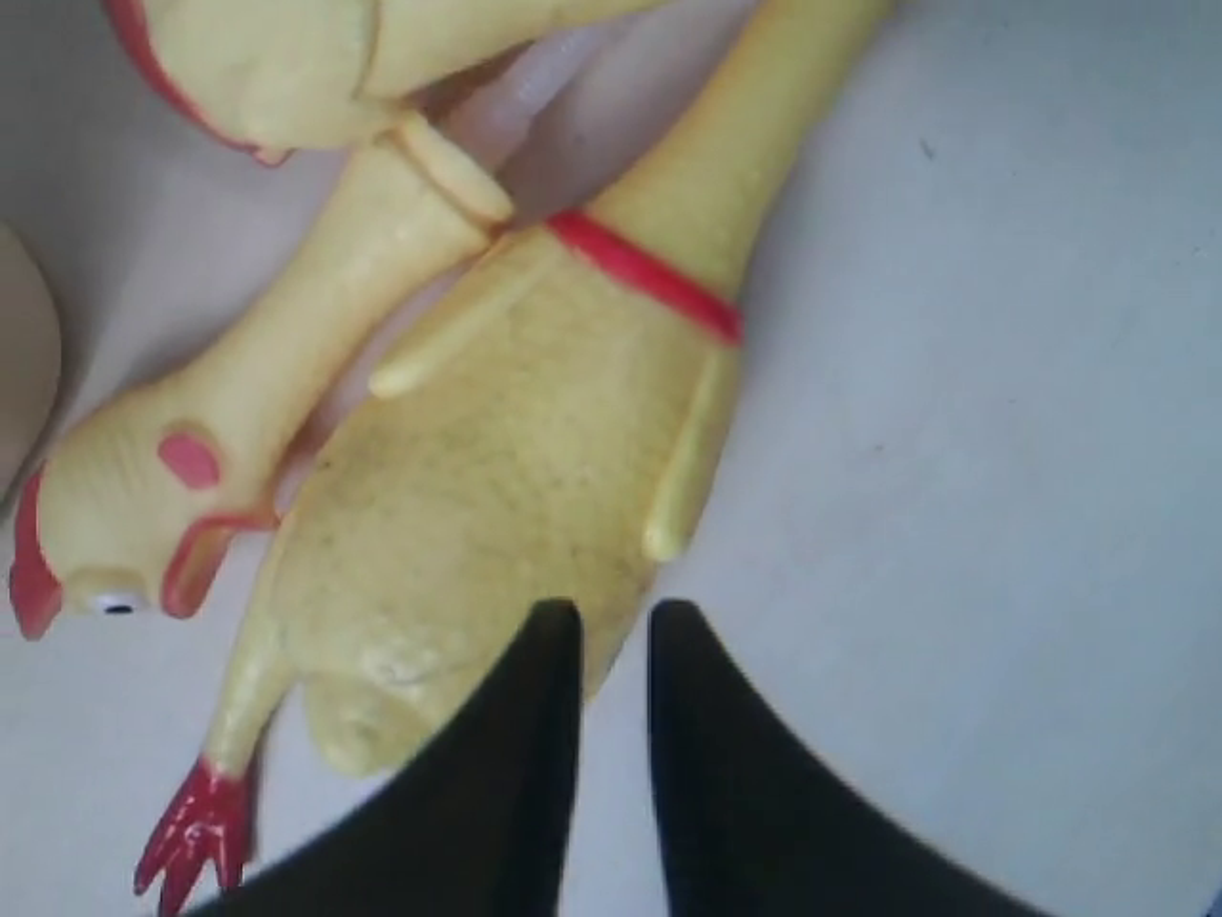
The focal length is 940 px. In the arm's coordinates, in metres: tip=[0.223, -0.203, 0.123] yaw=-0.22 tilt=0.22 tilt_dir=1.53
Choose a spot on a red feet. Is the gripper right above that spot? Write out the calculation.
Red feet: at (205, 822)
Going straight down, the gripper lands at: (629, 523)
Offset right in the image ≈ -0.115 m
Offset up in the image ≈ -0.099 m
Image right, in the arm's axes = (cos(yaw), sin(yaw)) = (cos(-0.22), sin(-0.22)) = (0.976, -0.218)
Image up, in the arm's axes = (-sin(yaw), cos(yaw)) = (0.218, 0.976)
Move = offset right · image right + offset up · image up = -0.115 · (0.976, -0.218) + (-0.099) · (0.218, 0.976) = (-0.134, -0.072) m
Target = tip + move = (0.223, -0.203) + (-0.134, -0.072) = (0.089, -0.275) m
Distance to move = √((-0.134)² + (-0.072)²) = 0.152 m
Lined up (within 0.02 m)? 0.152 ≥ 0.02, so no
